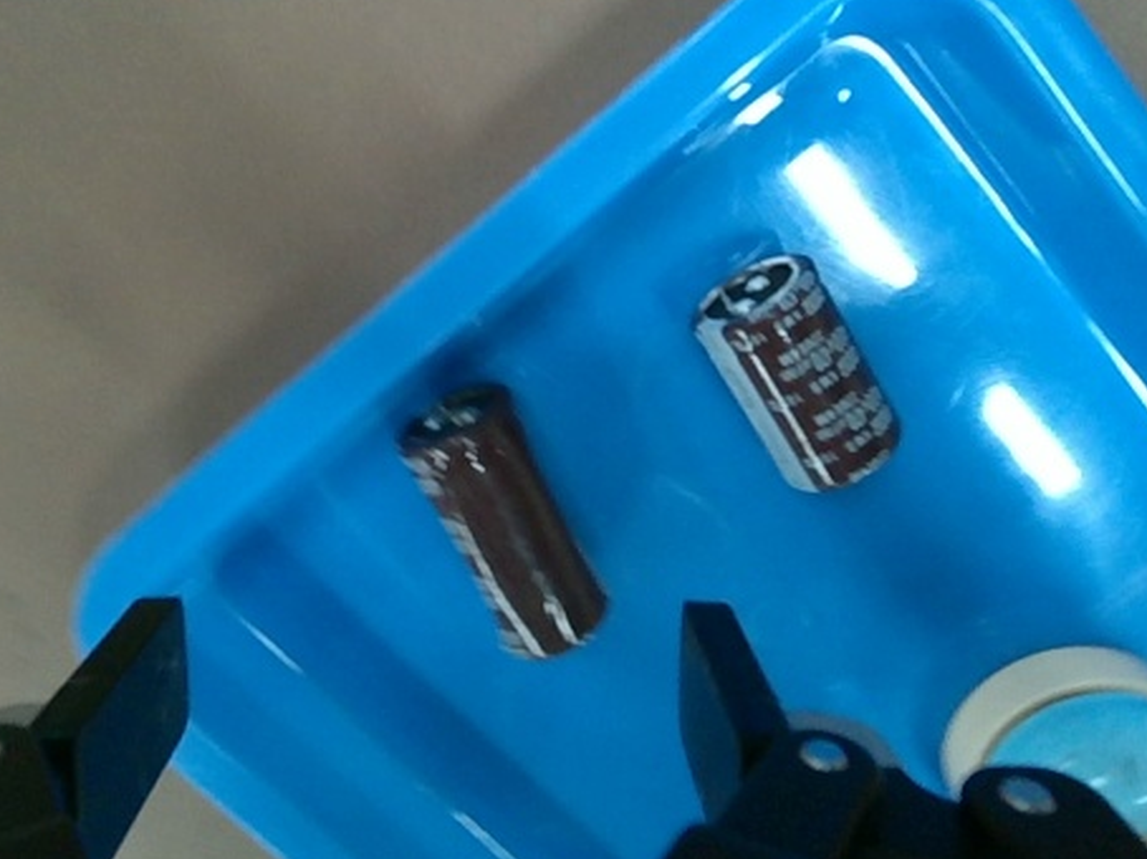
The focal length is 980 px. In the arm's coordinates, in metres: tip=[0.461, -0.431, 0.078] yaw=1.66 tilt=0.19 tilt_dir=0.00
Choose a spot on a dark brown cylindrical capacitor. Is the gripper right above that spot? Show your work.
Dark brown cylindrical capacitor: pixel (466, 448)
Going straight down, the gripper lands at: (451, 506)
Gap right in the picture ~ 0.003 m
Gap up in the picture ~ 0.014 m
Picture right, in the arm's axes = (cos(yaw), sin(yaw)) = (cos(1.66), sin(1.66)) = (-0.089, 0.996)
Picture up, in the arm's axes = (-sin(yaw), cos(yaw)) = (-0.996, -0.089)
Move = gap right * picture right + gap up * picture up = 0.003 * (-0.089, 0.996) + 0.014 * (-0.996, -0.089) = (-0.014, 0.002) m
New position = tip + move = (0.461, -0.431) + (-0.014, 0.002) = (0.447, -0.429) m
Length of the move = sqrt((-0.014)**2 + 0.002**2) = 0.014 m
Lined up (within 0.02 m)? 0.014 < 0.02, so yes
